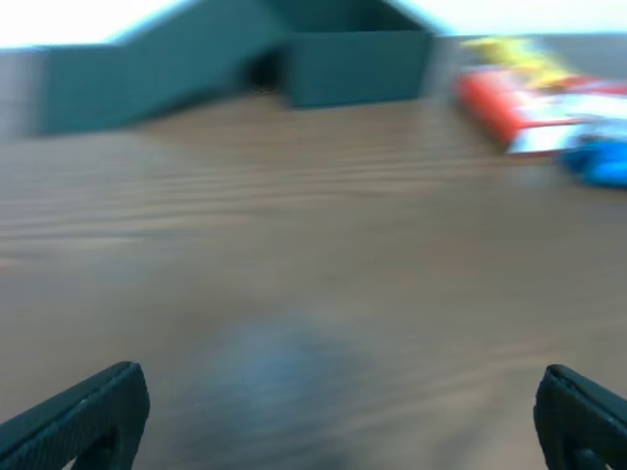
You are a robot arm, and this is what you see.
Depth comparison between the surface at (460, 222) and the surface at (222, 377): which is farther? Format: JSON
Answer:
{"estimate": "surface at (460, 222)"}
For this image, determine the depth of the surface at (497, 329). (Unit: cm) Format: JSON
Answer:
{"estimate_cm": 28.3}
Given the surface at (280, 374) and the surface at (374, 135), return the one farther from the camera. Format: JSON
Answer:
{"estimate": "surface at (374, 135)"}
What depth would a depth sensor at the camera report for the surface at (209, 419)? (Unit: cm) Format: JSON
Answer:
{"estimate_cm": 22.4}
